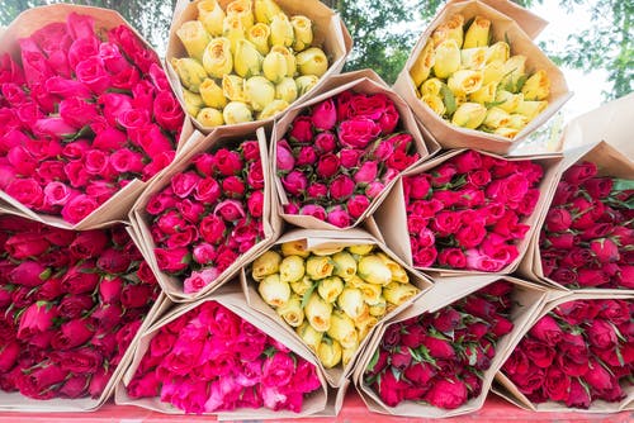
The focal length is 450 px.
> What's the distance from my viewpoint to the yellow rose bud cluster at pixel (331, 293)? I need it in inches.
20.4 inches
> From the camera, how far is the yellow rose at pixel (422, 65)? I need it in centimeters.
55.0 centimeters
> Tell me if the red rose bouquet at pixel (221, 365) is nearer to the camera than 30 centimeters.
no
